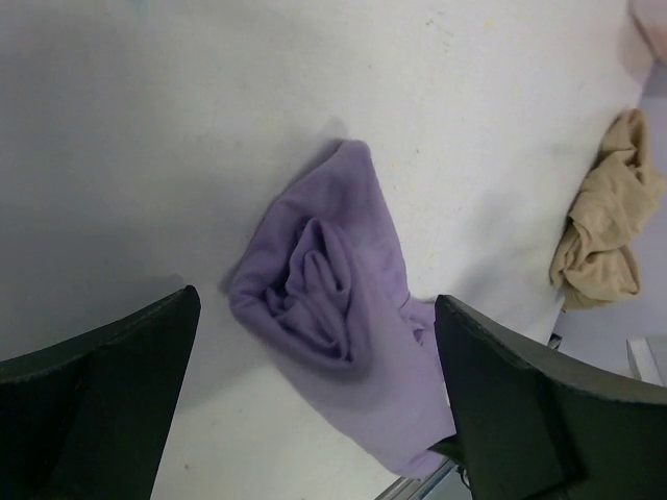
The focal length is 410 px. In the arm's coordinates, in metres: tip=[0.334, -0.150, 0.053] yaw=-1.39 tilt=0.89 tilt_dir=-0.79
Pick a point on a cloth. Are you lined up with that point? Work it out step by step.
Cloth: at (318, 289)
Where the gripper would land, going straight down: (251, 266)
Error right in the picture ≈ 0.024 m
Error up in the picture ≈ -0.014 m
Picture right, in the arm's axes = (cos(yaw), sin(yaw)) = (cos(-1.39), sin(-1.39)) = (0.180, -0.984)
Picture up, in the arm's axes = (-sin(yaw), cos(yaw)) = (0.984, 0.180)
Move = error right × picture right + error up × picture up = 0.024 × (0.180, -0.984) + (-0.014) × (0.984, 0.180) = (-0.009, -0.026) m
New position = tip + move = (0.334, -0.150) + (-0.009, -0.026) = (0.325, -0.176) m
Distance to move = √((-0.009)² + (-0.026)²) = 0.028 m
Lined up (within 0.02 m)? 0.028 ≥ 0.02, so no
